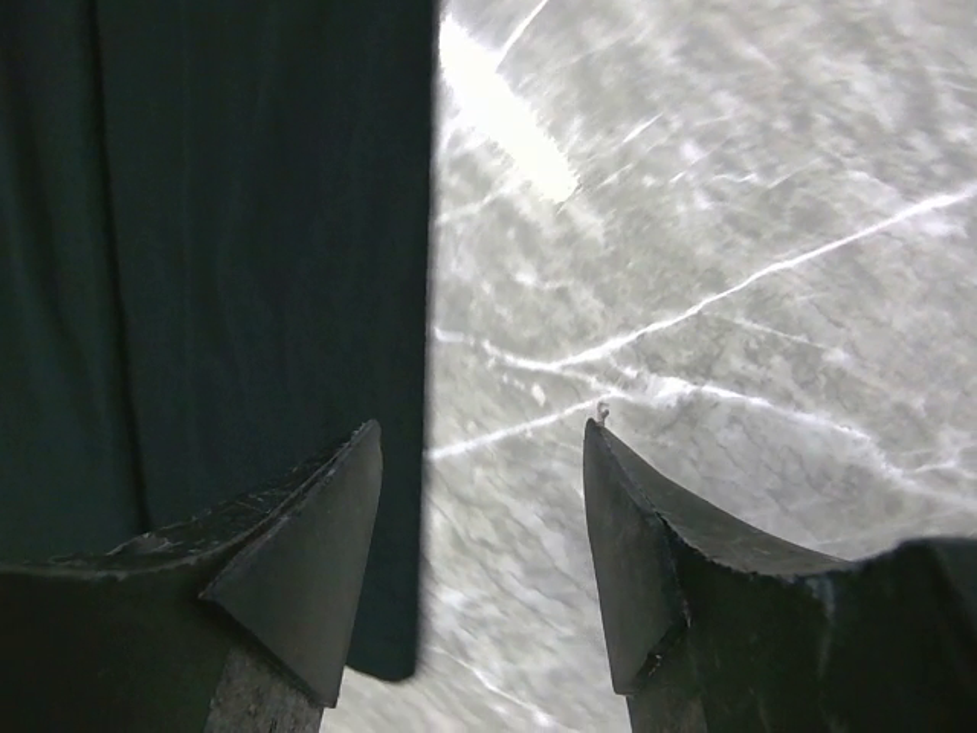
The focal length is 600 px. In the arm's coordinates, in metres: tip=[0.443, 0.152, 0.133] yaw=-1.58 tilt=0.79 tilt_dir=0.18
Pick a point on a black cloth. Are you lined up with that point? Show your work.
Black cloth: at (216, 161)
Where the gripper would land if lowered vertically: (541, 379)
Error right in the image ≈ -0.150 m
Error up in the image ≈ 0.099 m
Image right, in the arm's axes = (cos(yaw), sin(yaw)) = (cos(-1.58), sin(-1.58)) = (-0.009, -1.000)
Image up, in the arm's axes = (-sin(yaw), cos(yaw)) = (1.000, -0.009)
Move = error right · image right + error up · image up = -0.150 · (-0.009, -1.000) + 0.099 · (1.000, -0.009) = (0.100, 0.149) m
Goal = tip + move = (0.443, 0.152) + (0.100, 0.149) = (0.543, 0.301) m
Length of the move = √(0.100² + 0.149²) = 0.179 m
Lined up (within 0.02 m)? 0.179 ≥ 0.02, so no
